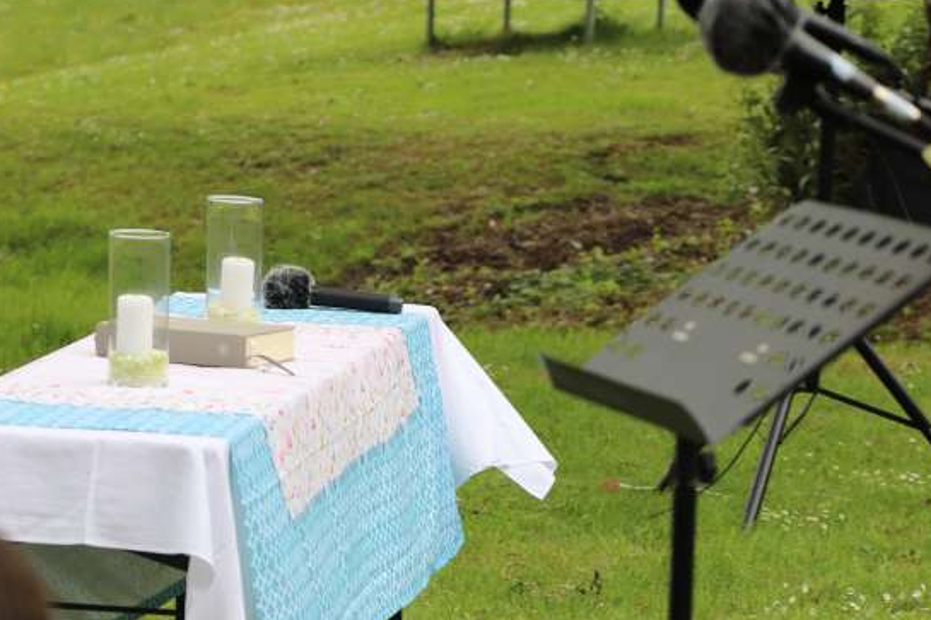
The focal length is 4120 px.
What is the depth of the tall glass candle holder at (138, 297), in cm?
973.1
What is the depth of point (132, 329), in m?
9.44
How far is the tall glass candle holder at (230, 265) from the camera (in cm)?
1092.4
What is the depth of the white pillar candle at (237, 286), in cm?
1026.8
